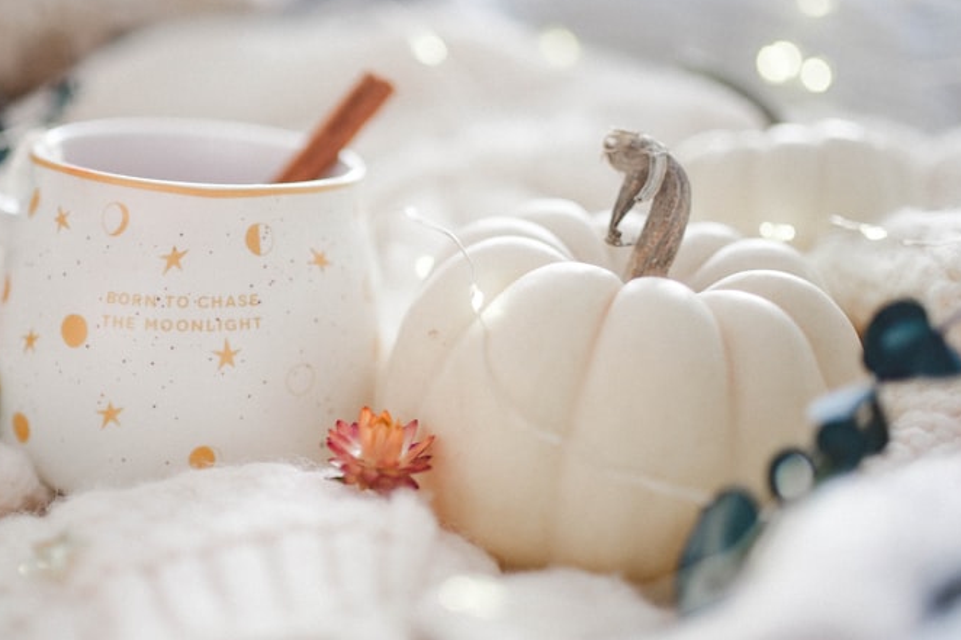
* **the cinnamon stick width:** 8 millimeters.
* **the gold rim of mug seen at x=195, y=129 overall length:** 88 millimeters.
* **range to the cinnamon stick:** 440 millimeters.
* **the white ceramic mug seen at x=151, y=298 camera distance:** 397 millimeters.
* **the white pumpkin seen at x=608, y=385 grip opening:** 106 millimeters.
